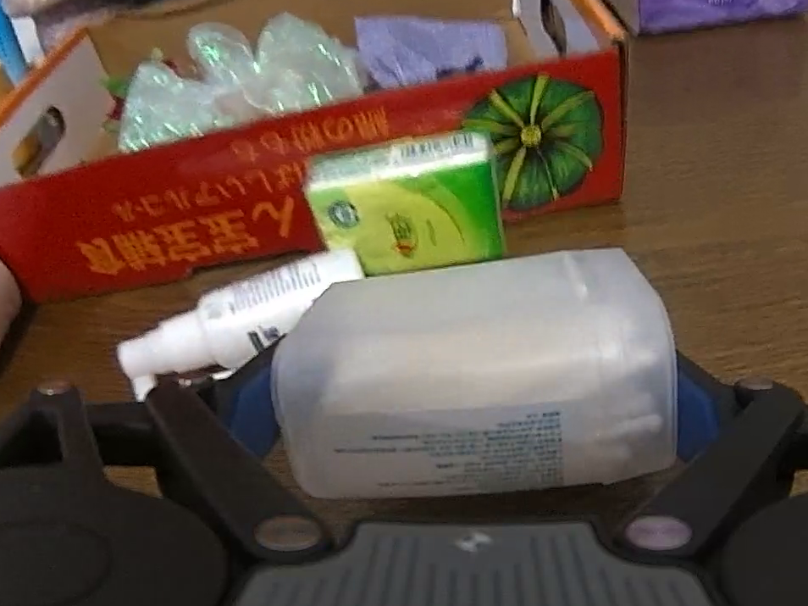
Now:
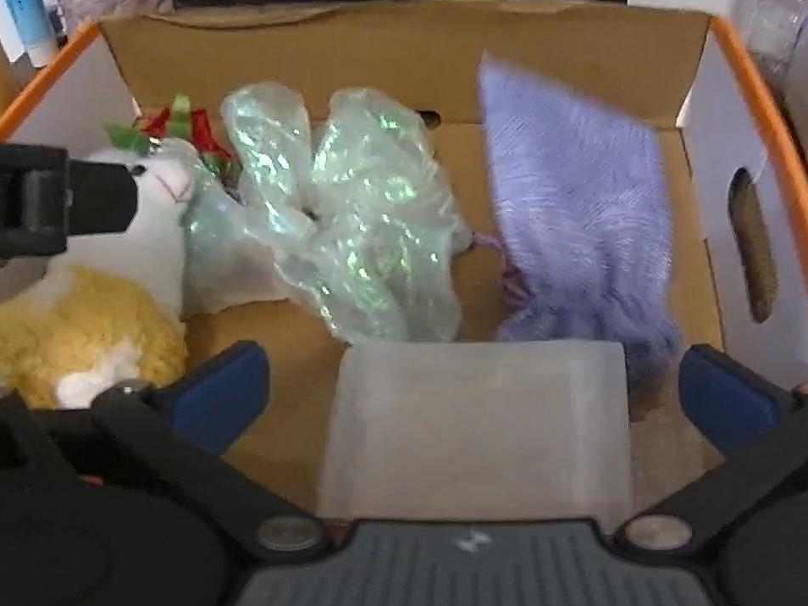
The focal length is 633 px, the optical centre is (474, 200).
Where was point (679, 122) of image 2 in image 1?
[515, 12]
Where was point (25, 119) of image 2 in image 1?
[40, 82]
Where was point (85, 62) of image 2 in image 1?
[74, 57]
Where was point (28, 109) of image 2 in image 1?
[41, 77]
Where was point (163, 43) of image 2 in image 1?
[134, 35]
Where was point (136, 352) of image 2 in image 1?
hidden
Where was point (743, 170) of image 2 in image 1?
out of view
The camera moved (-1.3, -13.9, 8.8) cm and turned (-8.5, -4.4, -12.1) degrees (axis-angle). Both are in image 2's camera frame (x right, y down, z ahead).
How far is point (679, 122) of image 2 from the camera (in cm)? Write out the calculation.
Match in image 1: (515, 12)
Lens distortion: too large to triangulate
Depth by eye ≈ 30.9 cm
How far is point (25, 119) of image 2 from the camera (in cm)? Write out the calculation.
Match in image 1: (40, 82)
Lens distortion: too large to triangulate
Depth by eye ≈ 24.2 cm
